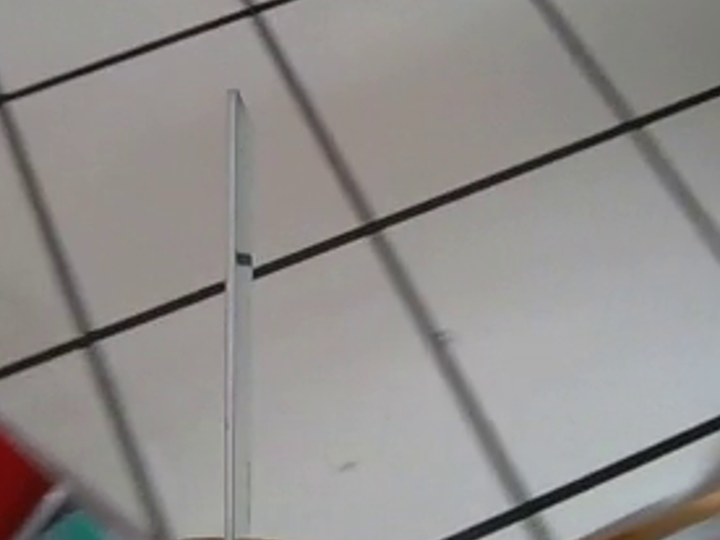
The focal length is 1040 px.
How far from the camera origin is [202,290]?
330 mm

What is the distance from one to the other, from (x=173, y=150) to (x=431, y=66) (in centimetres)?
9.8

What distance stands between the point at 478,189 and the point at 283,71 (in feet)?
0.27

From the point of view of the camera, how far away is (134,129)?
35.5cm

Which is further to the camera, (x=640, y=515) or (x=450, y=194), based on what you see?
(x=450, y=194)

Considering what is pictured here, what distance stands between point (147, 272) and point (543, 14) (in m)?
0.18

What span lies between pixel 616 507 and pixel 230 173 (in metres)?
0.16

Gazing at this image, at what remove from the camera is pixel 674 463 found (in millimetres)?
319

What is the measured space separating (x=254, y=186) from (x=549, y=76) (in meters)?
0.11

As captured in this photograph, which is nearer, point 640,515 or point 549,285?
point 640,515

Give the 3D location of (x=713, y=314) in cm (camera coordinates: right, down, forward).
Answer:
(10.9, 1.3, 34.1)

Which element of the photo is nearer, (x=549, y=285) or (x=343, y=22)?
(x=549, y=285)

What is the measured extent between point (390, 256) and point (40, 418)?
0.12 meters

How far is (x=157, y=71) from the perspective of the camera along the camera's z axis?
1.199 feet

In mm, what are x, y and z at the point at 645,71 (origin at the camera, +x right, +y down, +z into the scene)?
(100, -71, 380)

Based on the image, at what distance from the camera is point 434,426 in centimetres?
31.8

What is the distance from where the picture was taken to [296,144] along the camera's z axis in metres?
0.36

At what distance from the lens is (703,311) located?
34.1 cm

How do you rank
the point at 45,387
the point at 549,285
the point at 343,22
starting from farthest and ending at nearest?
the point at 343,22 > the point at 549,285 > the point at 45,387

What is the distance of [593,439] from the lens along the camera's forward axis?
1.051ft

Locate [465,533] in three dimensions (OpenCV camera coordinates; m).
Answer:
(0.029, 0.075, 0.305)

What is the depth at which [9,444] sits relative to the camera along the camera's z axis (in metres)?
0.25

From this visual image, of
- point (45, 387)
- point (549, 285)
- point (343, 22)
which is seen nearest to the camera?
point (45, 387)
